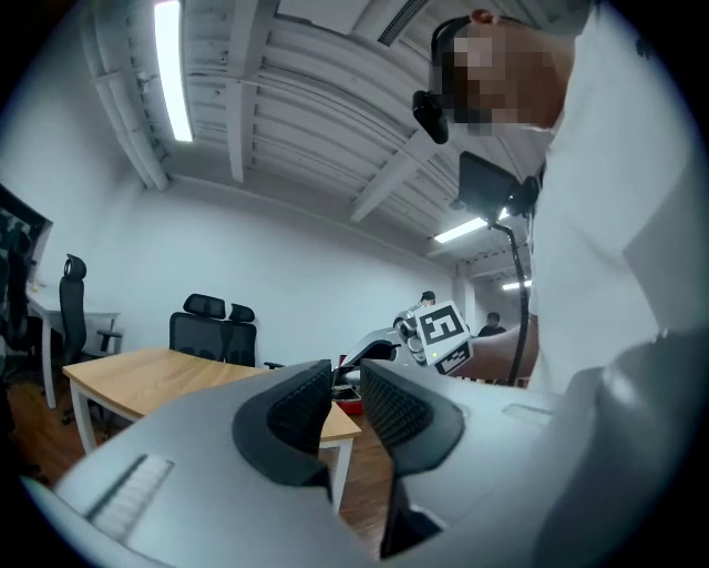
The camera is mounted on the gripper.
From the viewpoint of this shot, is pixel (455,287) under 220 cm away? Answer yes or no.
No.
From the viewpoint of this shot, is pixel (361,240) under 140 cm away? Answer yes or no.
No.
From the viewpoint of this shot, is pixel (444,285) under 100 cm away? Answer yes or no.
No.
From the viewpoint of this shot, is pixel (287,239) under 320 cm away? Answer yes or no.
Yes.
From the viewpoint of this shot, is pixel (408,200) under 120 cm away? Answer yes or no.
No.
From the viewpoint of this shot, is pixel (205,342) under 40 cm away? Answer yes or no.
No.
